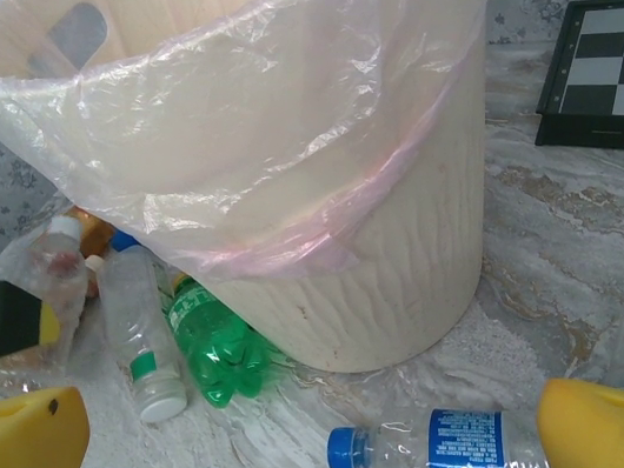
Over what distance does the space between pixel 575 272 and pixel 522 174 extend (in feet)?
0.372

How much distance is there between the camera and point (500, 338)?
13.72 inches

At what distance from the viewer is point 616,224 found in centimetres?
37.3

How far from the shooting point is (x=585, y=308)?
34.1cm

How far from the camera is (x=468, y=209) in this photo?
275 mm

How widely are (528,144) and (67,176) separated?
1.385ft

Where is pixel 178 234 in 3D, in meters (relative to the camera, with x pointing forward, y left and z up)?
(0.182, 0.053, 0.000)

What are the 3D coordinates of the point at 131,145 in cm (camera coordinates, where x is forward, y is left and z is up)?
(15.0, 5.9, 2.9)

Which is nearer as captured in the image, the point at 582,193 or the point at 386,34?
the point at 386,34

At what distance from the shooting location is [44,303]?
0.362m

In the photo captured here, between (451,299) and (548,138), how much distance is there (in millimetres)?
216

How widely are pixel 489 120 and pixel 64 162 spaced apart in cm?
44.0

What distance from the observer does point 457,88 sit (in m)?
0.190

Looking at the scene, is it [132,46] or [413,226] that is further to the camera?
[132,46]

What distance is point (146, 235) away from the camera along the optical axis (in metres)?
0.186

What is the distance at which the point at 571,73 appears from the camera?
17.07 inches

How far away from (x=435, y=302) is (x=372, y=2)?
22.1 centimetres

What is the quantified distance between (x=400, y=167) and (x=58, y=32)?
9.35 inches

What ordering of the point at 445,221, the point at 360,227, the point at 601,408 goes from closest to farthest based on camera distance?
the point at 601,408
the point at 360,227
the point at 445,221

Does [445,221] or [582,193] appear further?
[582,193]

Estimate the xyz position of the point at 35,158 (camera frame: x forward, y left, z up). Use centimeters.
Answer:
(17.1, 10.4, 2.9)

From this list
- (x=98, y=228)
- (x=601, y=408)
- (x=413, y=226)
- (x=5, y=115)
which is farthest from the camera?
(x=98, y=228)

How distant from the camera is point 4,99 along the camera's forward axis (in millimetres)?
160
